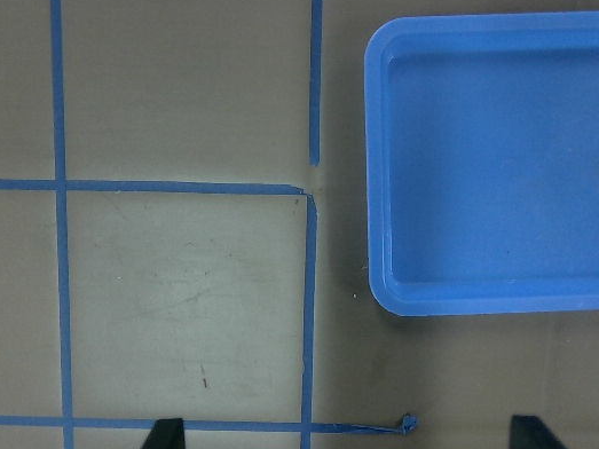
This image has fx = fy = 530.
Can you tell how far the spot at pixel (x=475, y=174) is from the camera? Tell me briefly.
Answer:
Depth: 504 millimeters.
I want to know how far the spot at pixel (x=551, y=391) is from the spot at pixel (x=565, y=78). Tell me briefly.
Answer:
Close to 306 millimeters.
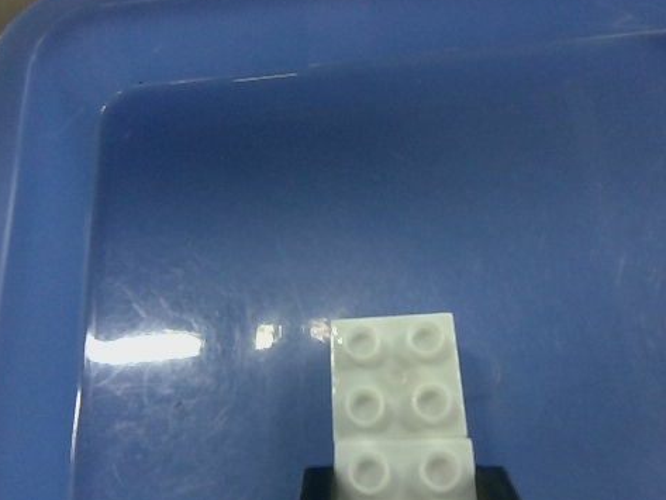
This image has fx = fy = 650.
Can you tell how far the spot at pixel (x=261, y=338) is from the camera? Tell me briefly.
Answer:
Depth: 189 millimeters.
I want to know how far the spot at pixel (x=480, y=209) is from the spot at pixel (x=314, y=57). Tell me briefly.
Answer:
Close to 81 millimeters.
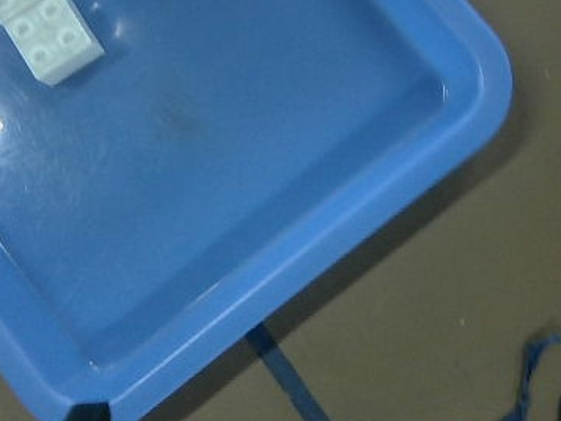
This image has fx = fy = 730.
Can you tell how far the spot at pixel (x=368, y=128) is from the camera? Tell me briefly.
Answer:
Depth: 347 millimeters.
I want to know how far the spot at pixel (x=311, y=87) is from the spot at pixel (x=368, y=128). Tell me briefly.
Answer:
Close to 34 millimeters.
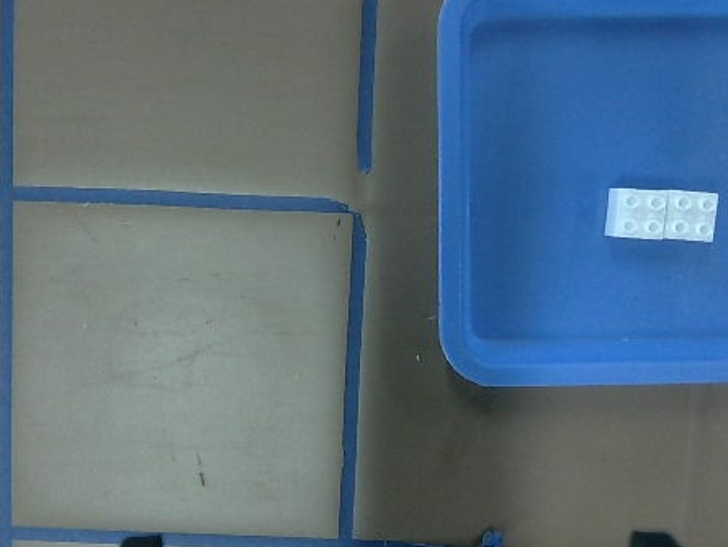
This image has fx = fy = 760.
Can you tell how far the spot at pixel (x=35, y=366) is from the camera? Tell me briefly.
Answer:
Depth: 521 millimeters.
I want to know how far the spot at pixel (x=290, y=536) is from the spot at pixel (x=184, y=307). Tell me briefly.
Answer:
Close to 180 millimeters.
